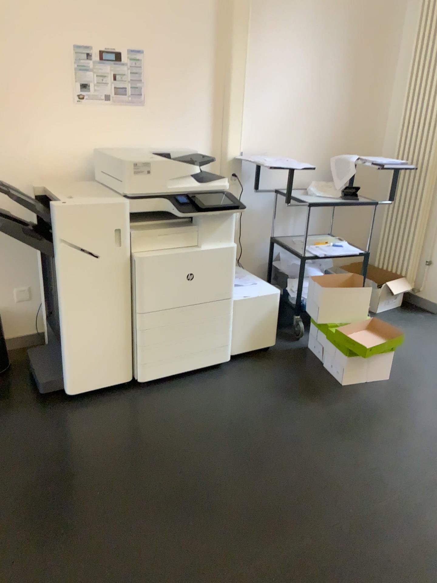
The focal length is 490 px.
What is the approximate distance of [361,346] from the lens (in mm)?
2697

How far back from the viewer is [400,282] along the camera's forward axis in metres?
3.68

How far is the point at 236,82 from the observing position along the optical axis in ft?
10.2

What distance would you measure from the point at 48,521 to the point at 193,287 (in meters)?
1.26

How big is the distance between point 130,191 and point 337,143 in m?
2.05

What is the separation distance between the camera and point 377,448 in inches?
88.3

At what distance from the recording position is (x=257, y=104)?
3268 millimetres

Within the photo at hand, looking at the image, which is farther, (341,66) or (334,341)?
(341,66)

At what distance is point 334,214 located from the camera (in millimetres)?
3988

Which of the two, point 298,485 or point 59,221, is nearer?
point 298,485

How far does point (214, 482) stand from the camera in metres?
2.00

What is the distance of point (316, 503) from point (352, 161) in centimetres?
236

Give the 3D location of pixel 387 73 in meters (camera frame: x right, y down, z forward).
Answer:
(1.30, -1.63, 3.72)

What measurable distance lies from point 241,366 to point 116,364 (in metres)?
0.76

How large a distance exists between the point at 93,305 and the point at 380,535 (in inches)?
61.3

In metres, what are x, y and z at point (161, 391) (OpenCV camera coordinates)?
(-0.30, 0.57, 2.60)

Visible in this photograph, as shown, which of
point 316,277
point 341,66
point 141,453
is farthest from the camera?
point 341,66

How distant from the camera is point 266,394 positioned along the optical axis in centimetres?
265

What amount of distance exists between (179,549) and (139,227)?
1.45 meters

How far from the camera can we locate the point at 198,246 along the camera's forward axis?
2.53 metres

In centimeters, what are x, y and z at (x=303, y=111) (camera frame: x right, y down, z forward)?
(61, -124, 348)

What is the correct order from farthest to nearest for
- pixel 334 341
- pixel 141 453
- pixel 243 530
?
pixel 334 341 → pixel 141 453 → pixel 243 530
